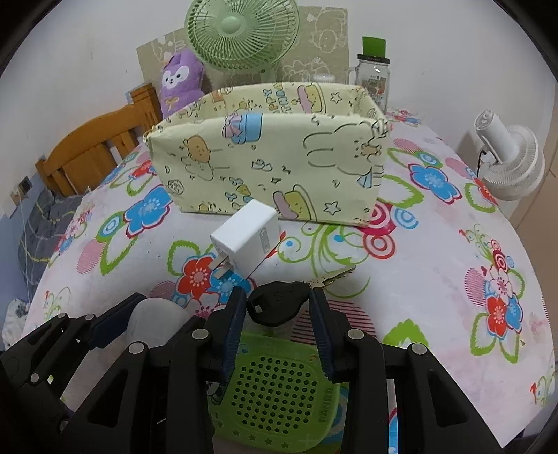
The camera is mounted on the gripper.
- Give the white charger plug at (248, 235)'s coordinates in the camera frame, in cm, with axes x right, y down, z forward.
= (-1.9, -0.3, 14.2)
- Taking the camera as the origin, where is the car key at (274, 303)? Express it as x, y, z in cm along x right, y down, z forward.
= (-0.2, 3.7, 12.1)
